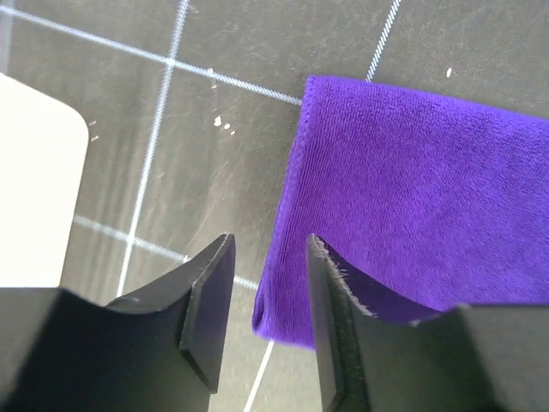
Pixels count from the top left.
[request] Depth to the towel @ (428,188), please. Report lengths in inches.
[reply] 6.4 inches.
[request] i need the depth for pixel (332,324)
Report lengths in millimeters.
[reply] 95 millimeters.
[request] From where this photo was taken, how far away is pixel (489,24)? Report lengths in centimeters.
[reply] 15.5 centimeters.
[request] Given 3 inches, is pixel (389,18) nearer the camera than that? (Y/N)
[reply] N.
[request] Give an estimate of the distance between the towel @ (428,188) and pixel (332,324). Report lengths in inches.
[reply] 3.8 inches.
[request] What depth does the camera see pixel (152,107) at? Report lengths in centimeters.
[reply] 19.0 centimeters.
